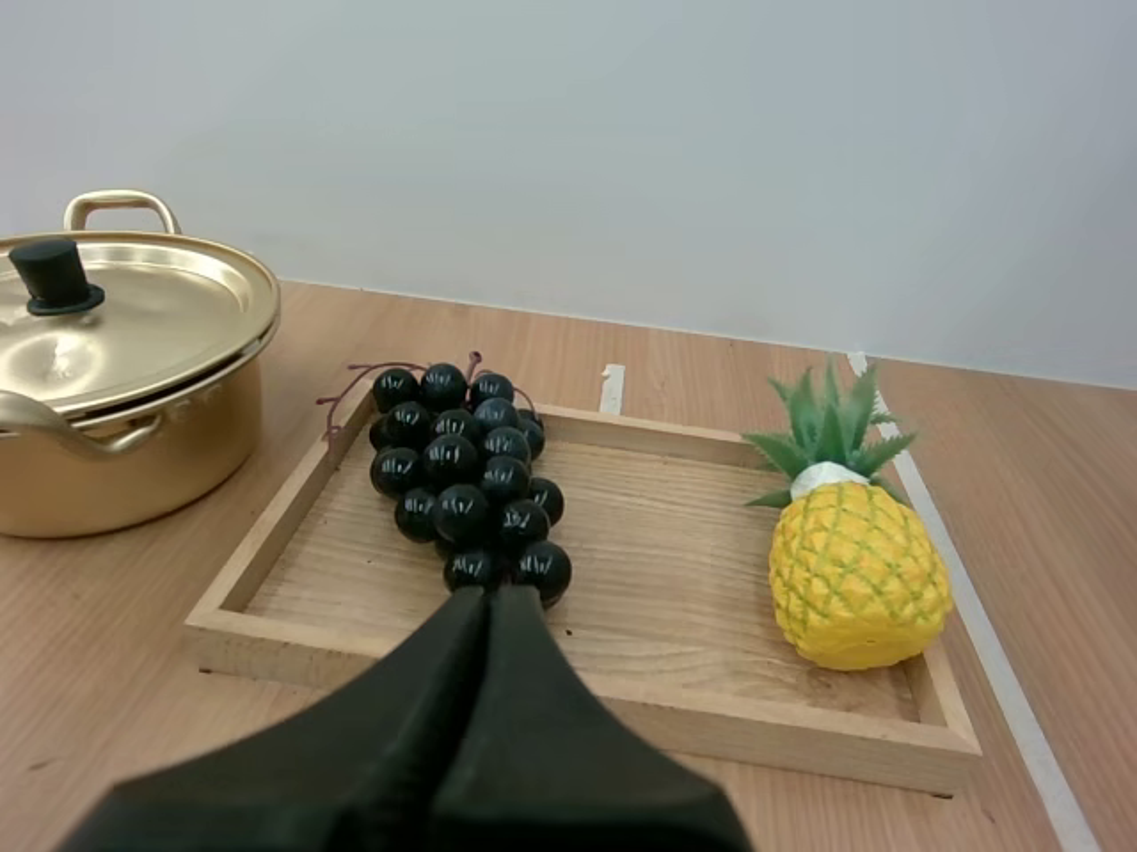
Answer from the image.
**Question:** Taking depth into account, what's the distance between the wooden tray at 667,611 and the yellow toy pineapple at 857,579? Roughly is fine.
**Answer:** 8 cm.

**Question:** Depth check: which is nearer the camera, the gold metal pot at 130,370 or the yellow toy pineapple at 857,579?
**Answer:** The yellow toy pineapple.

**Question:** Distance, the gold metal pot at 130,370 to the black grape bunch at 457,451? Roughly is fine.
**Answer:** 13 cm.

